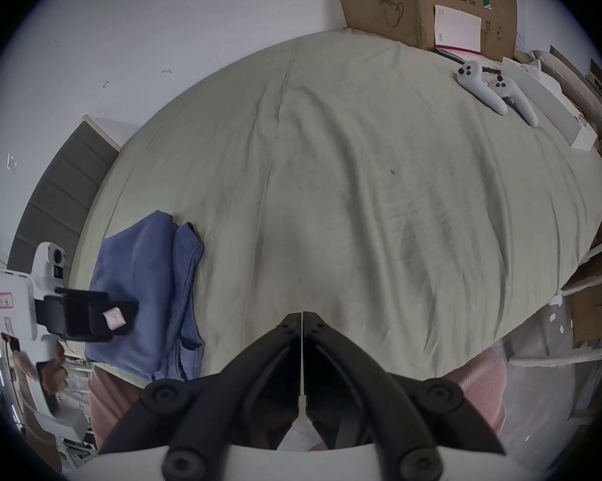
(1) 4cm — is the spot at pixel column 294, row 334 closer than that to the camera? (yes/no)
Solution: No.
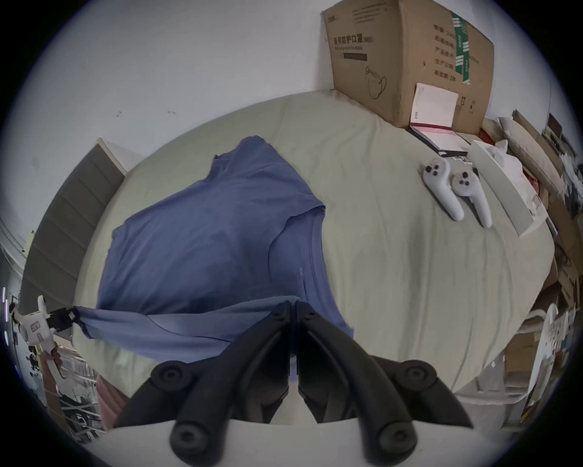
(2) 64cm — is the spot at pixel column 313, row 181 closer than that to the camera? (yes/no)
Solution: Yes.
